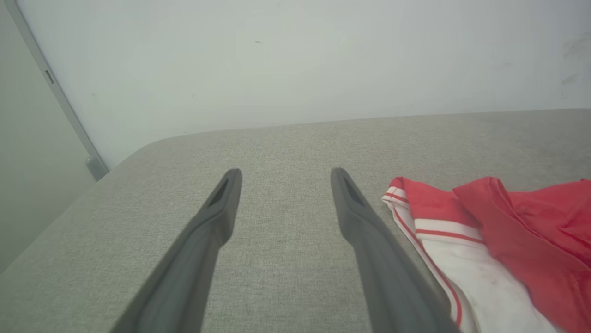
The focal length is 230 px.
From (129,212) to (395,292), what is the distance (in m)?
0.34

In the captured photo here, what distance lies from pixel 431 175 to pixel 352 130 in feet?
0.59

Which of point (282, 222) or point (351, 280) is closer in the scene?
point (351, 280)

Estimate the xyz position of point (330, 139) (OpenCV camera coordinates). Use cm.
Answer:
(6.4, -3.3, 40.6)

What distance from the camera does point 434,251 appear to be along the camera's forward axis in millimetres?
196

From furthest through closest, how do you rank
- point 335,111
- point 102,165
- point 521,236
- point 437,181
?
1. point 102,165
2. point 335,111
3. point 437,181
4. point 521,236

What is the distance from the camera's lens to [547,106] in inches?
24.69

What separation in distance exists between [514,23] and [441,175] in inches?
22.09

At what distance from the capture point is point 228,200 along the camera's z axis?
3.36 inches

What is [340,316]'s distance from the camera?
17.4 cm

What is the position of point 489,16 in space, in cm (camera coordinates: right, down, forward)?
(47.3, -34.5, 52.6)

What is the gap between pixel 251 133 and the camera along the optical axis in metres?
0.48

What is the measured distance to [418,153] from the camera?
1.107 feet

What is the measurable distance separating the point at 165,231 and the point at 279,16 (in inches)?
20.73

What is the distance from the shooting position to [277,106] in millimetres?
656

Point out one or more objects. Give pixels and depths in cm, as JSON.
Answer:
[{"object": "garment", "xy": [498, 231], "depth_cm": 16.8}]

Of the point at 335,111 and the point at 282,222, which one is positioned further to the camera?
the point at 335,111

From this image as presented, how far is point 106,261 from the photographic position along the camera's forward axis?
0.760 feet
